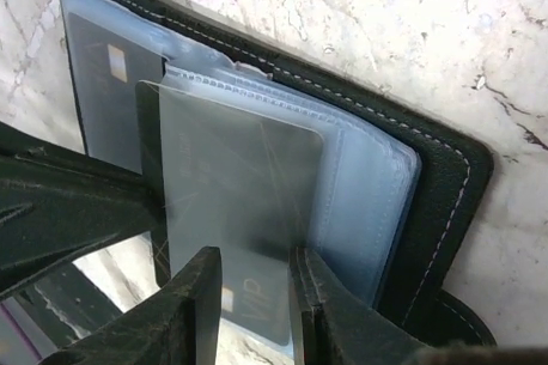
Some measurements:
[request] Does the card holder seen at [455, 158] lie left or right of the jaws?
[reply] right
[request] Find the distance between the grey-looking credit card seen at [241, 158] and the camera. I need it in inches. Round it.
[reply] 6
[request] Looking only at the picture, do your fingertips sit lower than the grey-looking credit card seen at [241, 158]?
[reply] yes
